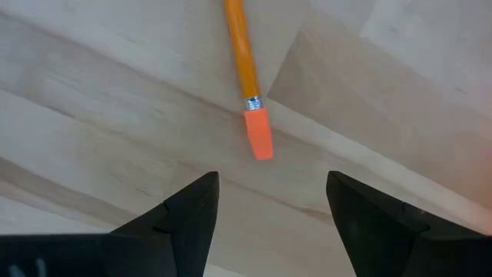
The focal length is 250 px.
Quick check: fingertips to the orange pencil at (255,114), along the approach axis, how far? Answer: About 20 mm.
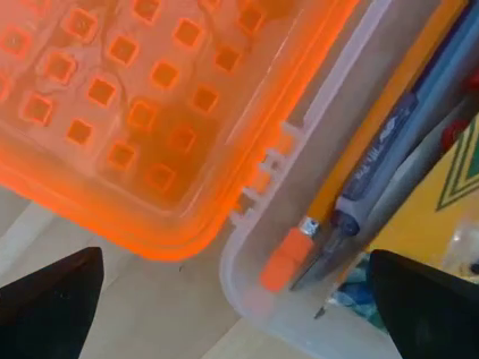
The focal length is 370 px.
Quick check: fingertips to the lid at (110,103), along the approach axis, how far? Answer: About 45 mm.
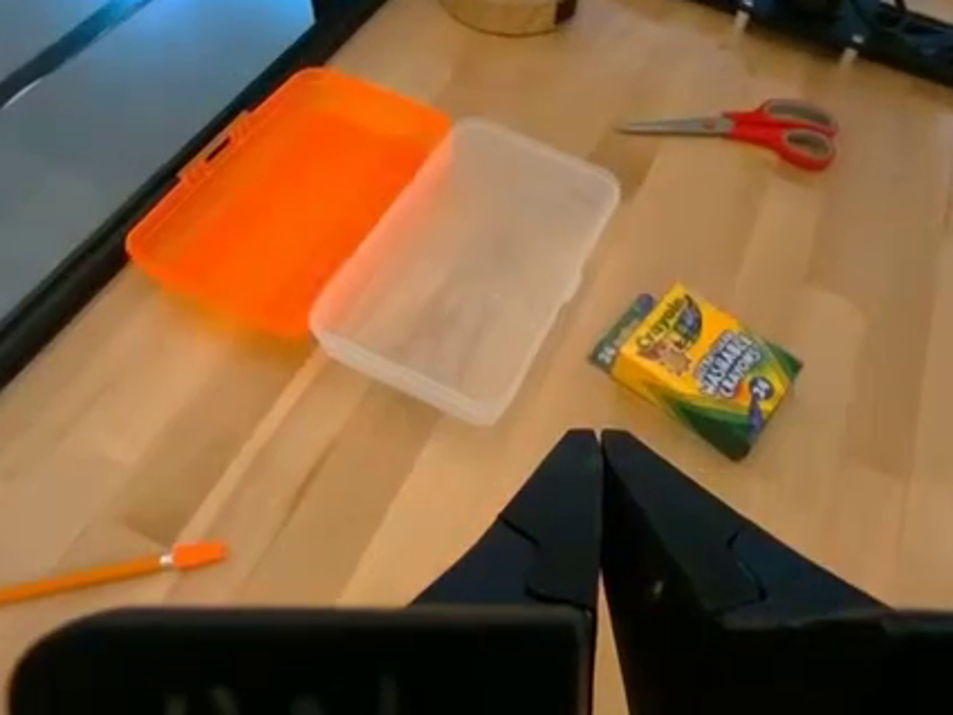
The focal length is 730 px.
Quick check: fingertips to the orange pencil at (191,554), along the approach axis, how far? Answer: About 228 mm.
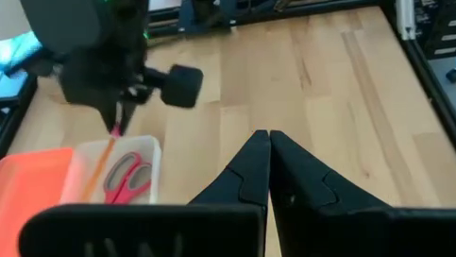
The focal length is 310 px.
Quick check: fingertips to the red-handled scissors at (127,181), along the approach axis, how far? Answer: About 285 mm.
